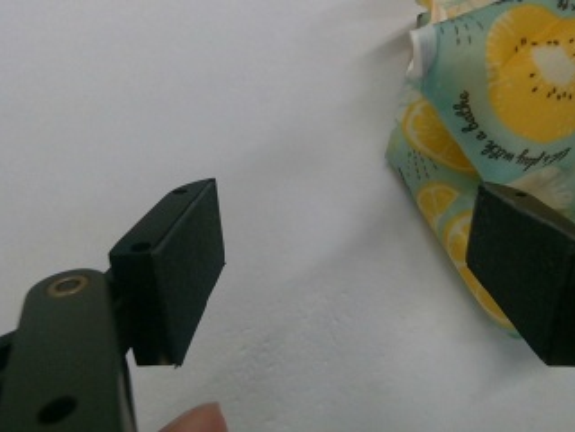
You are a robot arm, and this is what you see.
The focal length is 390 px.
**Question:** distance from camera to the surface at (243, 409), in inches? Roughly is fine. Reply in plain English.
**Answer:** The camera sees the surface at (243, 409) at a depth of 6 in.

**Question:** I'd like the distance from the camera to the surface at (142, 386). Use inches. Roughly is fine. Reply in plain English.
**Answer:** In this image, the depth of the surface at (142, 386) is roughly 6 in.

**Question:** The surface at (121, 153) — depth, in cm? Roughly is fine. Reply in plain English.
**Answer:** The estimated depth of the surface at (121, 153) from the camera is 21 cm.

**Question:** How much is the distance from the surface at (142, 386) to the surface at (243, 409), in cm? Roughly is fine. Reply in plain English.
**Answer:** Measured in 3D, the distance from the surface at (142, 386) to the surface at (243, 409) is 4 cm.

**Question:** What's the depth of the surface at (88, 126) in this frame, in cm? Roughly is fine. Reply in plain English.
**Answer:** The surface at (88, 126) lies at roughly 22 cm from the camera.

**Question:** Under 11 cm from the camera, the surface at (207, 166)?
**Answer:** Nope

